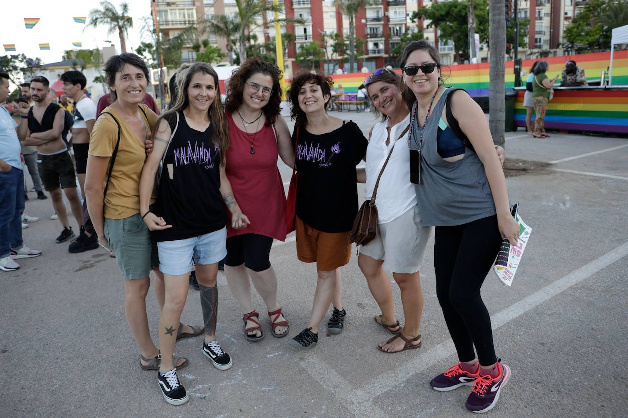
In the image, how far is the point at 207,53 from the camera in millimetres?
50438

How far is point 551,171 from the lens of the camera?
7.56 meters

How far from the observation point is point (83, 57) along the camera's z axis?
197 ft

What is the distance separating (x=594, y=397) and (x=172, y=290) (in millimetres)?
2361

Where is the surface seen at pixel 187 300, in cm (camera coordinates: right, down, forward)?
(-109, 79, 385)

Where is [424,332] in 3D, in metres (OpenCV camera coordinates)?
(0.77, 0.86, 3.09)

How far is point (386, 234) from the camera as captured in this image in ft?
8.79

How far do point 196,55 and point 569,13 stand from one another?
2138 inches

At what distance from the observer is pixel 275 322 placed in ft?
10.7

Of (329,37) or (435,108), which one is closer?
(435,108)

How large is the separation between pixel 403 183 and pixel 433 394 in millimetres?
1187

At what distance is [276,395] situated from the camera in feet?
8.33

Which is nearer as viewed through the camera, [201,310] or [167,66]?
[201,310]

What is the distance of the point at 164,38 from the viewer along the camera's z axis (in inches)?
1994

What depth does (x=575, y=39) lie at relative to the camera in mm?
47656

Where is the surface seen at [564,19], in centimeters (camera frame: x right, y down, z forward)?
(3664, -2777, 6525)

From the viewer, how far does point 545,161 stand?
8398mm

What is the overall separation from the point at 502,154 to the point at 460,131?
1.10 ft

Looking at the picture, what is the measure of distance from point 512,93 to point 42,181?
37.1ft

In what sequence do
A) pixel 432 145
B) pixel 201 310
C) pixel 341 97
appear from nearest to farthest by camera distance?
pixel 432 145, pixel 201 310, pixel 341 97

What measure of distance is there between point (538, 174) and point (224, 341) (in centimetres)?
631

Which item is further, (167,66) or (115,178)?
(167,66)

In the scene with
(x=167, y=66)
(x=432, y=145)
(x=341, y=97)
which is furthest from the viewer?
(x=167, y=66)
